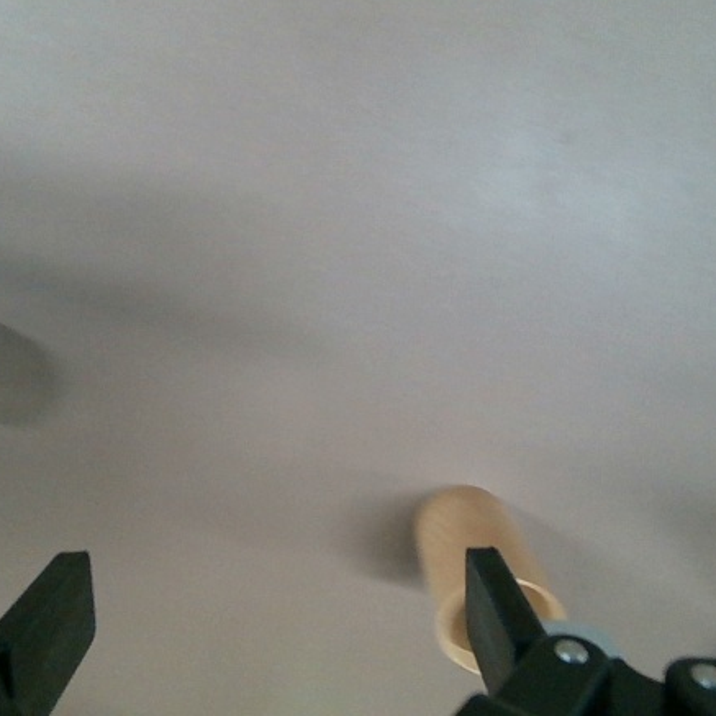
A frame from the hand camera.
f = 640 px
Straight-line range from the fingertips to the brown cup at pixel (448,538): 34.2 cm.
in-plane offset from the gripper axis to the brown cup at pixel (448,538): Right by 10.7 cm; down by 13.5 cm.
